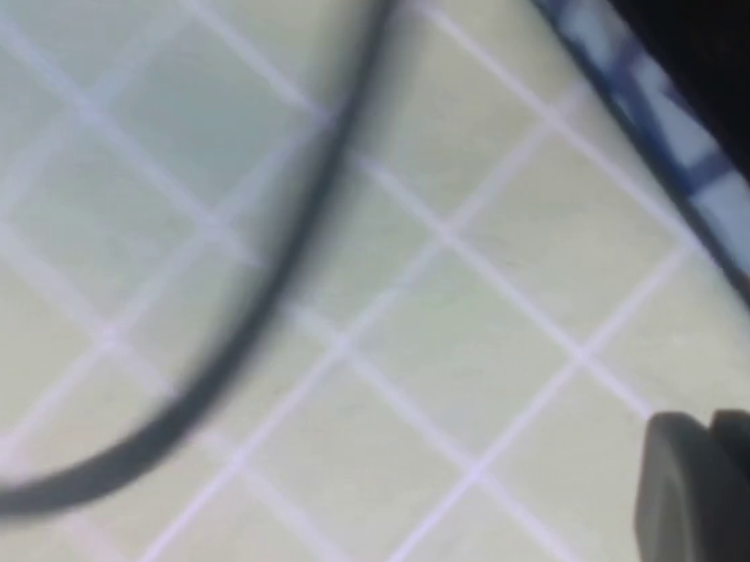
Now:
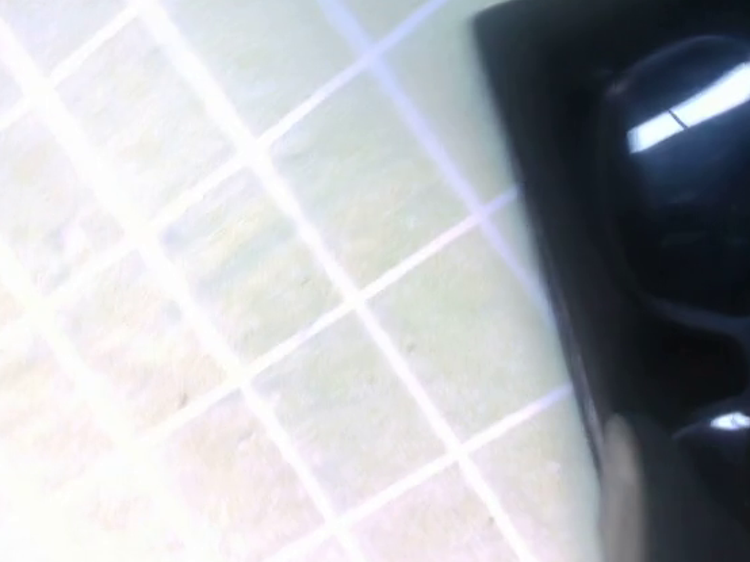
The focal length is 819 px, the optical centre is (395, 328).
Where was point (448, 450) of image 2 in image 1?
[572, 355]
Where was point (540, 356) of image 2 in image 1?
[642, 238]
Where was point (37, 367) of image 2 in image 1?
[124, 404]
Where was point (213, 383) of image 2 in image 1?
[321, 363]
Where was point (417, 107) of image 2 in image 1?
[462, 42]
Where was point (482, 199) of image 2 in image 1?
[545, 108]
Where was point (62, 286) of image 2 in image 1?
[138, 310]
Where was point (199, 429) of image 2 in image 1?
[317, 416]
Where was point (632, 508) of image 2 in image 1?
on the gripper
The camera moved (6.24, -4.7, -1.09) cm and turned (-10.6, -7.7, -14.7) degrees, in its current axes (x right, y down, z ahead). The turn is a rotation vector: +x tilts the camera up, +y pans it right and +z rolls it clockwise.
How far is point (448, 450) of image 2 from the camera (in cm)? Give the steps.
In image 1: (572, 355)
Lens distortion: small
With the camera's turn undone = (572, 355) rotated by (10.6, 7.7, 14.7) degrees = (698, 263)
Parallax in x = 698 - 448 = 250 px
Pixels from centre = 698 - 395 = 303 px
Depth = (focal length × move right - pixels from centre × move ahead) / parallax = (819 × 6.24 - 303 × (-1.09)) / 250 = (5110.56 - (-330.27)) / 250 = 5440.83 / 250 = 21.8 cm
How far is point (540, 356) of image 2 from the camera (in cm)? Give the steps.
In image 1: (642, 238)
Lens distortion: small
With the camera's turn undone = (642, 238) rotated by (10.6, 7.7, 14.7) degrees = (814, 160)
Parallax in x = 814 - 540 = 274 px
Pixels from centre = 814 - 395 = 419 px
Depth = (focal length × move right - pixels from centre × move ahead) / parallax = (819 × 6.24 - 419 × (-1.09)) / 274 = (5110.56 - (-456.71)) / 274 = 5567.27 / 274 = 20.3 cm
